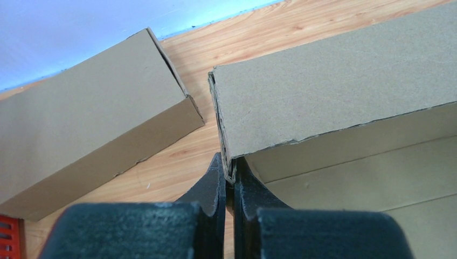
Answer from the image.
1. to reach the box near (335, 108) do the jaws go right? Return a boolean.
true
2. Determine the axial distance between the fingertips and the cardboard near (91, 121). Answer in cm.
11.5 cm or so.
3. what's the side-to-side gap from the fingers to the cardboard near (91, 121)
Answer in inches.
About 7.1 in left.
